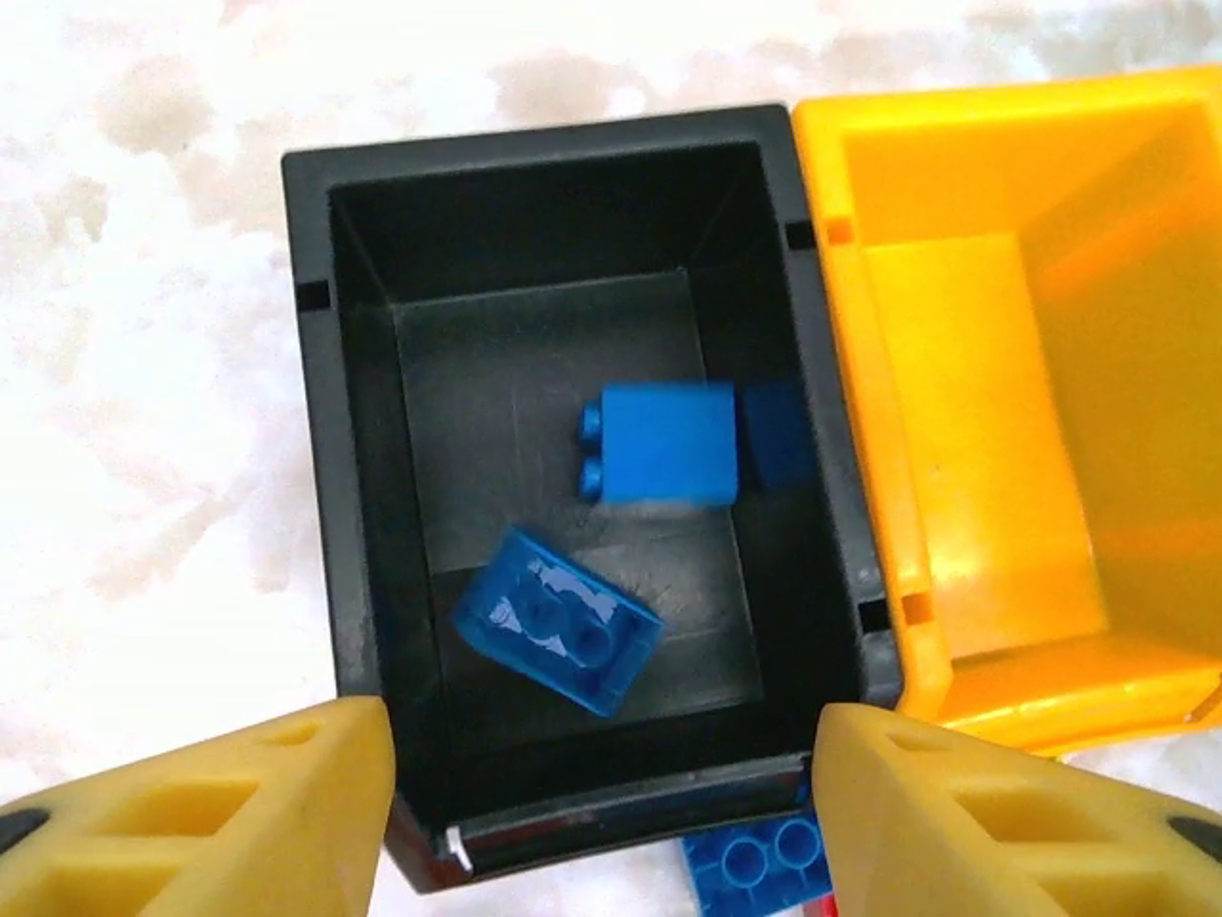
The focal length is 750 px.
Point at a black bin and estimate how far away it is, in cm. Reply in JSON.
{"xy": [489, 277], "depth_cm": 23.6}
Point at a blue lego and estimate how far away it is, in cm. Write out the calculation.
Pixel: (537, 612)
Edges: (478, 577), (636, 674)
Size in pixels = √((636 − 478)² + (674 − 577)²) = 185 px
Real size ≈ 5.3 cm
Distance from the camera = focal length × real size / size in pixels = 750 × 5.3 / 185 = 21.5 cm
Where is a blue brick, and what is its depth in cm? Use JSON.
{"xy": [753, 870], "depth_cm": 21.1}
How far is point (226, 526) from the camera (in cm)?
23.1
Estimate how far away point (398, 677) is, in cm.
17.1
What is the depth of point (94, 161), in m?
0.242
